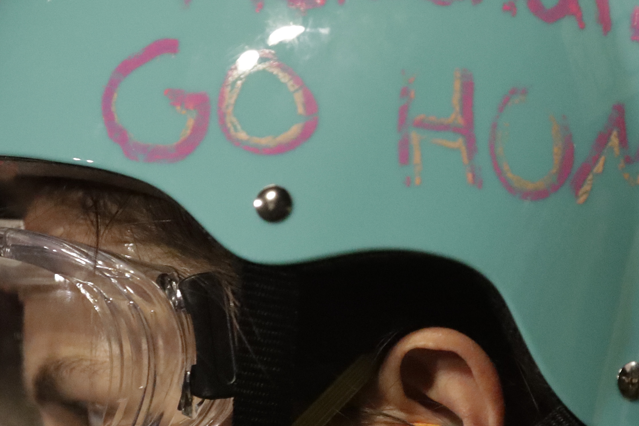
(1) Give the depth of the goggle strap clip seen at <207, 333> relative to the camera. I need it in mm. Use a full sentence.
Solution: Seen from the camera, the goggle strap clip seen at <207, 333> lies at a depth of 419 millimeters.
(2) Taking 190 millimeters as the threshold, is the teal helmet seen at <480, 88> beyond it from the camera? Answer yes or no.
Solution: Yes.
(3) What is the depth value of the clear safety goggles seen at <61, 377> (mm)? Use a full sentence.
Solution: The clear safety goggles seen at <61, 377> appears at a camera distance of 444 millimeters.
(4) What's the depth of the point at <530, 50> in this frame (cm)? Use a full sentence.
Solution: The point at <530, 50> lies at roughly 41.8 centimeters from the camera.
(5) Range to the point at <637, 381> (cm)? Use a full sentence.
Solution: Looking through the camera, the point at <637, 381> is about 42.6 centimeters away.
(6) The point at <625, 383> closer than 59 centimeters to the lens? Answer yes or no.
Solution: Yes.
